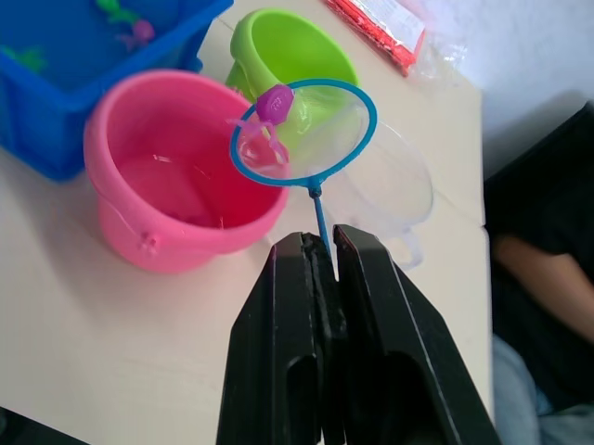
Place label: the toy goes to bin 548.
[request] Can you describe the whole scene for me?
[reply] A black gripper holds a small blue-rimmed net with a pink and purple toy in it, above a pale tabletop. Around it are a pink bucket, a lime green bucket, a clear container and a blue tub with small colourful toys inside. A red packet lies near the far edge of the table, and part of a person in dark clothing is visible at the right.
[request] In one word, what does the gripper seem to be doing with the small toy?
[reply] Scooping
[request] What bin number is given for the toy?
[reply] The toy goes to bin 548.
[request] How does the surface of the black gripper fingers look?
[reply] Smooth and shiny
[request] Tell me the distance from the viewpoint to the spot near (276, 103).
[reply] Approximately 18.3 cm.
